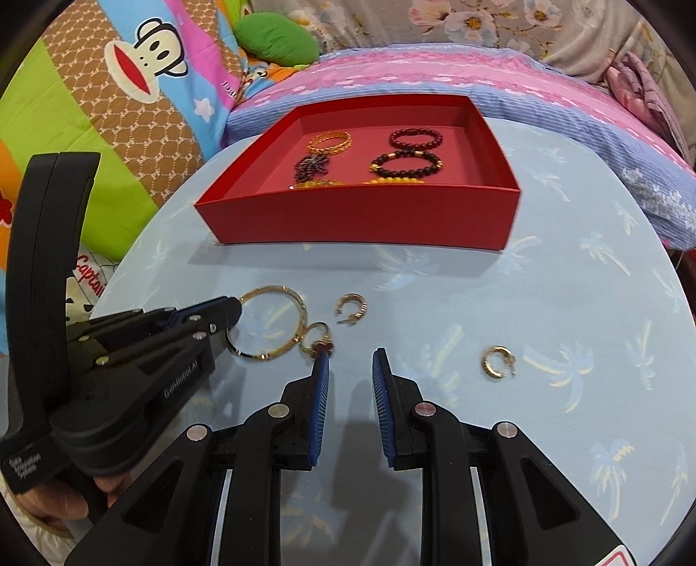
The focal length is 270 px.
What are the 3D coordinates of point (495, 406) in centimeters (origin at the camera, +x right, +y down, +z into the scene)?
(7.4, 5.7, 11.3)

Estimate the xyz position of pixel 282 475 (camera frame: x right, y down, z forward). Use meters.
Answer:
(-0.034, 0.094, 0.114)

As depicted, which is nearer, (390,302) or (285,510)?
(285,510)

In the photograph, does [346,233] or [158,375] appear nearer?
[158,375]

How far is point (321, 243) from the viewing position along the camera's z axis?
200mm

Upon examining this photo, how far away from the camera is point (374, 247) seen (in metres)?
0.187

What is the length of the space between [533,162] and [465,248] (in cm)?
17.4

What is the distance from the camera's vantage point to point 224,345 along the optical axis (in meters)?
0.166

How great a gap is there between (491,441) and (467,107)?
13.83 inches

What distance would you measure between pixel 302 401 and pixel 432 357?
0.258 ft

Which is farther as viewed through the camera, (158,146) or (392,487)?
(158,146)

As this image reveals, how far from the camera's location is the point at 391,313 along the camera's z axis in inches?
6.18

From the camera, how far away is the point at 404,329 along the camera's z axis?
0.149m

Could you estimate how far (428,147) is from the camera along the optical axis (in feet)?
0.850

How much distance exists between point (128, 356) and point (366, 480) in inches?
4.66

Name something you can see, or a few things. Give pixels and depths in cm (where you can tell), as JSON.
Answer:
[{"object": "dark red clover", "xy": [321, 338], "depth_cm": 15.6}, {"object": "red tray", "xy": [361, 218], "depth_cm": 17.1}, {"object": "gold bangle", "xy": [300, 309]}]

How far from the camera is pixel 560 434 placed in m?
0.093

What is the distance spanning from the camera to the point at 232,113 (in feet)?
1.491
